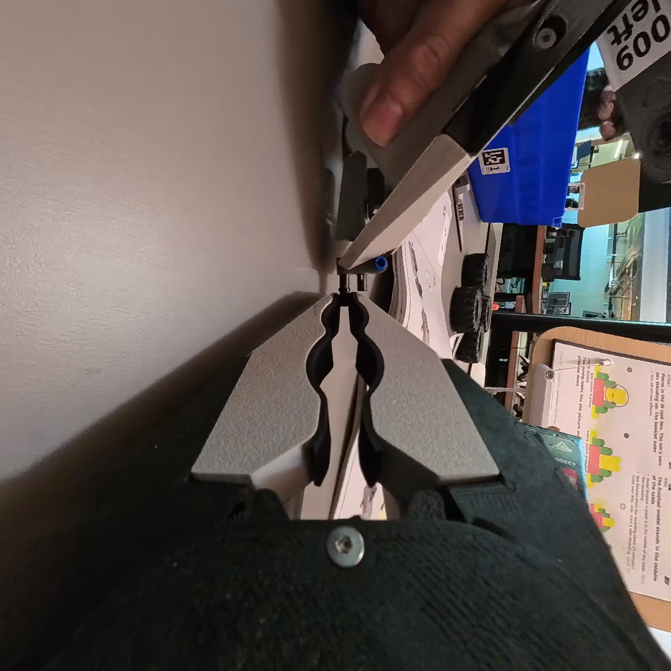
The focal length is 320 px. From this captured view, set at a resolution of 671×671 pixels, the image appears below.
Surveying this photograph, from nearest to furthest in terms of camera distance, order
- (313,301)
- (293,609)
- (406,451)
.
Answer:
1. (293,609)
2. (406,451)
3. (313,301)

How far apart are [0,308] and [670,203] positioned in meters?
2.157

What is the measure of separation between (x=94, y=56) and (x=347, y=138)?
0.105 meters

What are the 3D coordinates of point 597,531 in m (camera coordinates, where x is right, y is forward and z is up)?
(0.046, 0.055, -0.034)

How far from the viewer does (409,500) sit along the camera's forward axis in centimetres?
7.1

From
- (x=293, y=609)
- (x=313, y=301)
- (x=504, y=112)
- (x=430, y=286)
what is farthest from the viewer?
(x=430, y=286)

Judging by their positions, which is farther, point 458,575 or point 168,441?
point 168,441

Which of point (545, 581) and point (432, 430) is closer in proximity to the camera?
point (545, 581)

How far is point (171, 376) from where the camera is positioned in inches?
3.76

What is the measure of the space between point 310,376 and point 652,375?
21.27 inches

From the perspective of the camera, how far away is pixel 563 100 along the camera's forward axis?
0.250 meters

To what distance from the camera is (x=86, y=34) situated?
0.229ft

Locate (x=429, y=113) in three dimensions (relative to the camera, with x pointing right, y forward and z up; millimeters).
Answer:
(36, 117, 84)

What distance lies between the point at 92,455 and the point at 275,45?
145 mm

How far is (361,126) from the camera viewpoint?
0.121 m

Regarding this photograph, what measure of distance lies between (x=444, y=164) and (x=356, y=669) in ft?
0.432

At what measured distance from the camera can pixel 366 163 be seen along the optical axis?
14.2 centimetres

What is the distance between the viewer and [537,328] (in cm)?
80.9

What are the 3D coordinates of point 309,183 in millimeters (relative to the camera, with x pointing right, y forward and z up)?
(-11, 137, 66)

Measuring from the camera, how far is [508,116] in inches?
4.02

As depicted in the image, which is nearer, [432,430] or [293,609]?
[293,609]

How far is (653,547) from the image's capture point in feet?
1.257

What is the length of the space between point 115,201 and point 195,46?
0.053 m
